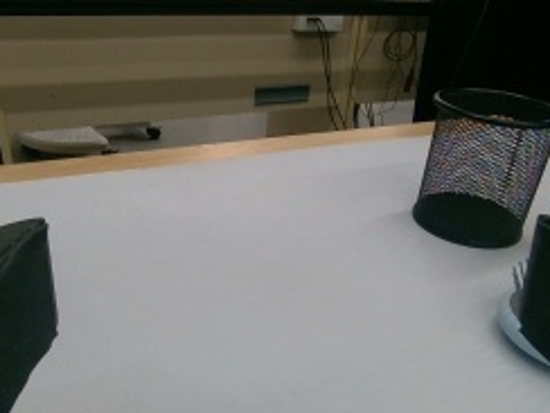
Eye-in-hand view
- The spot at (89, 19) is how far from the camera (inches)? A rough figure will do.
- about 51 in
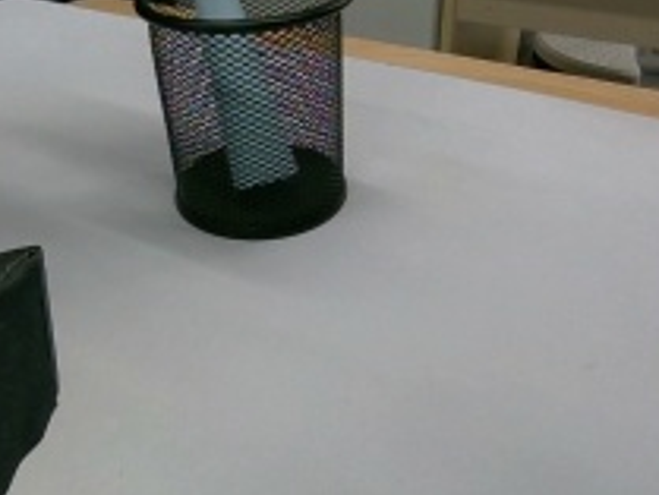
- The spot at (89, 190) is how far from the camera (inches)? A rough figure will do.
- about 13 in
